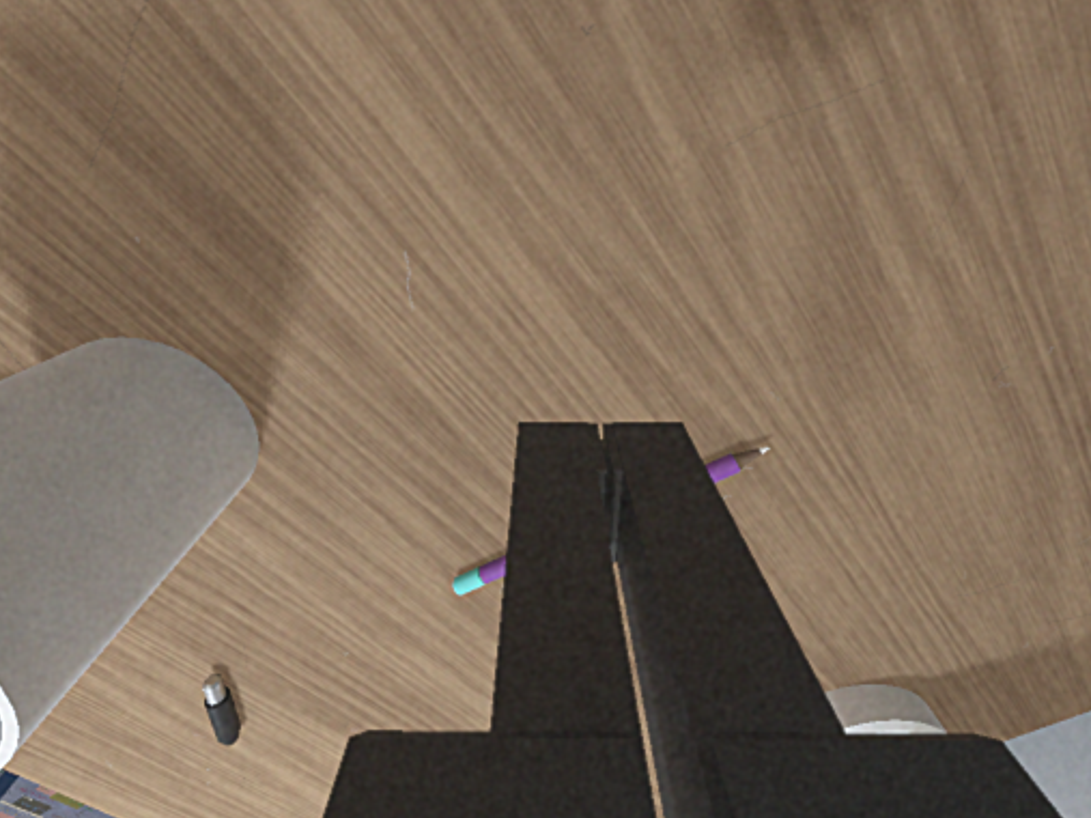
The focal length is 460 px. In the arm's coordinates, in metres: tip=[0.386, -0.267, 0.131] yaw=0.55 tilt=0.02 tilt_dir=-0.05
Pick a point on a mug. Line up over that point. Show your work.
Mug: at (65, 526)
Going straight down, the gripper lands at: (567, 317)
Error right in the picture ~ -0.124 m
Error up in the picture ~ -0.027 m
Picture right, in the arm's axes = (cos(yaw), sin(yaw)) = (cos(0.55), sin(0.55)) = (0.853, 0.523)
Picture up, in the arm's axes = (-sin(yaw), cos(yaw)) = (-0.523, 0.853)
Move = error right * picture right + error up * picture up = -0.124 * (0.853, 0.523) + (-0.027) * (-0.523, 0.853) = (-0.092, -0.088) m
Goal = tip + move = (0.386, -0.267) + (-0.092, -0.088) = (0.294, -0.355) m
Distance to move = sqrt((-0.092)**2 + (-0.088)**2) = 0.127 m
Lined up to begin with (within 0.02 m)? 0.127 >= 0.02, so no
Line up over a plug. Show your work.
Plug: at (220, 711)
Going straight down, the gripper lands at: (567, 317)
Error right in the picture ~ -0.173 m
Error up in the picture ~ -0.206 m
Picture right, in the arm's axes = (cos(yaw), sin(yaw)) = (cos(0.55), sin(0.55)) = (0.853, 0.523)
Picture up, in the arm's axes = (-sin(yaw), cos(yaw)) = (-0.523, 0.853)
Move = error right * picture right + error up * picture up = -0.173 * (0.853, 0.523) + (-0.206) * (-0.523, 0.853) = (-0.040, -0.266) m
Goal = tip + move = (0.386, -0.267) + (-0.040, -0.266) = (0.346, -0.533) m
Distance to move = sqrt((-0.040)**2 + (-0.266)**2) = 0.269 m
Lined up to begin with (within 0.02 m)? 0.269 >= 0.02, so no
